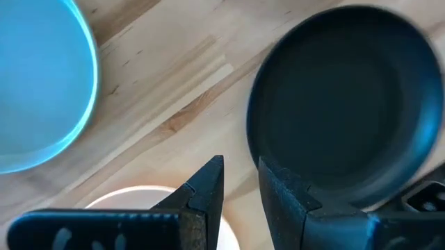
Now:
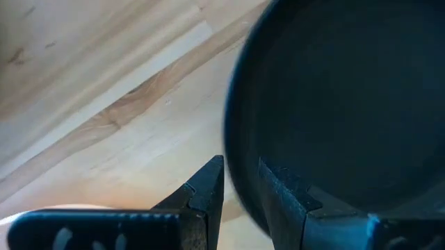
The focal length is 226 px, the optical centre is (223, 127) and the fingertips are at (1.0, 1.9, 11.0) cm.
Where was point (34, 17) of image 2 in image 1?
[127, 66]
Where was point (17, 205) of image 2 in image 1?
[101, 191]
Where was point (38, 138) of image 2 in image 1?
[122, 142]
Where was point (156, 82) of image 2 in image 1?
[199, 101]
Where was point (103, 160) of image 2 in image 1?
[164, 155]
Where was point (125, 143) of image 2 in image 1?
[179, 142]
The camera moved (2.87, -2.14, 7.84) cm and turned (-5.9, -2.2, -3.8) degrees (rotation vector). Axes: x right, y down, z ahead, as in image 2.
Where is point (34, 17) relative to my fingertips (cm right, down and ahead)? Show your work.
Same point in image 1: (127, 66)
Lens distortion: small
Corrected for the turn = (127, 66) rotated by (5.9, 2.2, 3.8) degrees = (139, 35)
Shift in x = 139 - 34 = 105 px
Pixels from centre = 139 - 223 = -84 px
Depth = (focal length * move right - pixels from centre * move ahead) / shift = (226 * 2.87 - (-84) * 7.84) / 105 = (648.62 - (-658.56)) / 105 = 1307.18 / 105 = 12.4 cm
Right of the camera ≈ -10.5 cm
Down from the camera ≈ -6.2 cm
From the fingertips = (right, down, depth) - fingertips = (-10.5, -6.2, 12.4) - (1.0, 1.9, 11.0) = (-11.5, -8.1, 1.4) cm
Between the fingers? no
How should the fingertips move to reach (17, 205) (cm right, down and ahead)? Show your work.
Same point in image 1: (101, 191)
Lens distortion: small
Corrected for the turn = (101, 191) rotated by (5.9, 2.2, 3.8) degrees = (111, 158)
Shift in x = 111 - 17 = 94 px
Pixels from centre = 111 - 223 = -112 px
Depth = (focal length * move right - pixels from centre * move ahead) / shift = (226 * 2.87 - (-112) * 7.84) / 94 = (648.62 - (-878.08)) / 94 = 1526.7 / 94 = 16.2 cm
Right of the camera ≈ -15.0 cm
Down from the camera ≈ 5.7 cm
From the fingertips = (right, down, depth) - fingertips = (-15.0, 5.7, 16.2) - (1.0, 1.9, 11.0) = (-16.0, 3.8, 5.2) cm
Between the fingers? no
